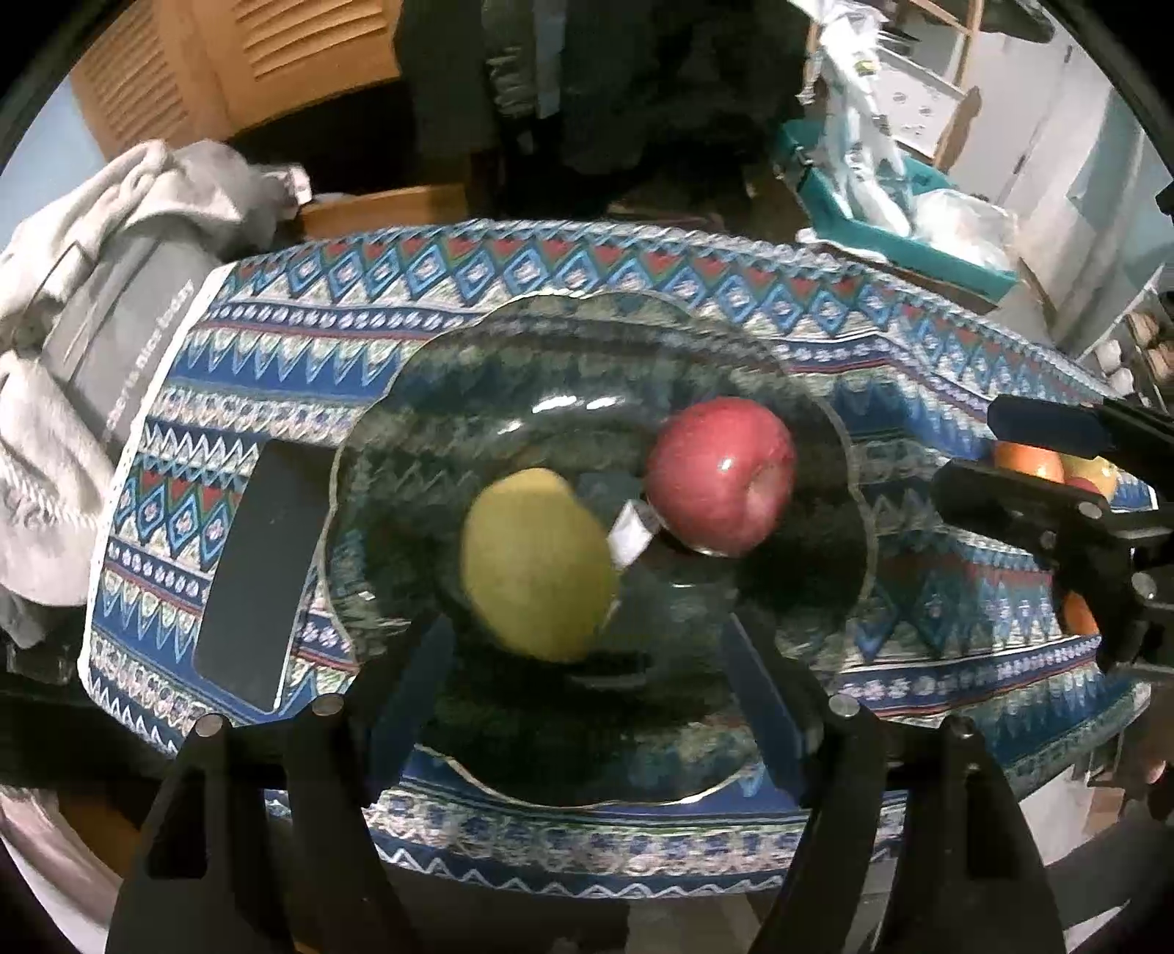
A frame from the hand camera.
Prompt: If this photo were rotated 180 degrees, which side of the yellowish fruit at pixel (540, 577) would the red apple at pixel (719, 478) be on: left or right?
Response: left

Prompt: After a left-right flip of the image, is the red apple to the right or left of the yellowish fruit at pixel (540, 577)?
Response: left

